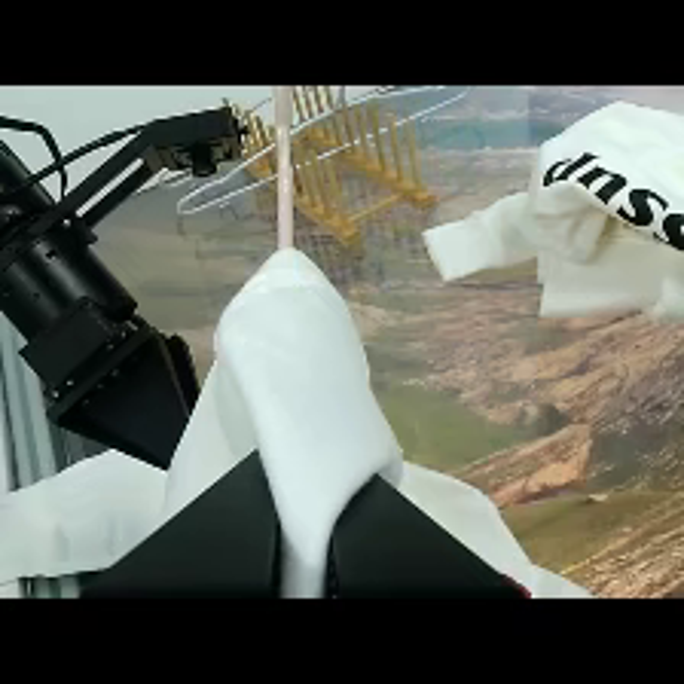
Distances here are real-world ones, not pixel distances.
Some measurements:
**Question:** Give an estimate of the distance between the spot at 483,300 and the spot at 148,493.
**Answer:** approx 37.2cm

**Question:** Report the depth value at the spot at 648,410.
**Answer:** 54.4cm or so.

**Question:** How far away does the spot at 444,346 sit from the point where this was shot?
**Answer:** Approximately 66.3cm.

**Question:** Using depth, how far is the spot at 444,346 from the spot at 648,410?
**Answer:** About 18.7cm, straight-line.

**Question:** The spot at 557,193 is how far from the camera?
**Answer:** The spot at 557,193 sits about 60.4cm away.

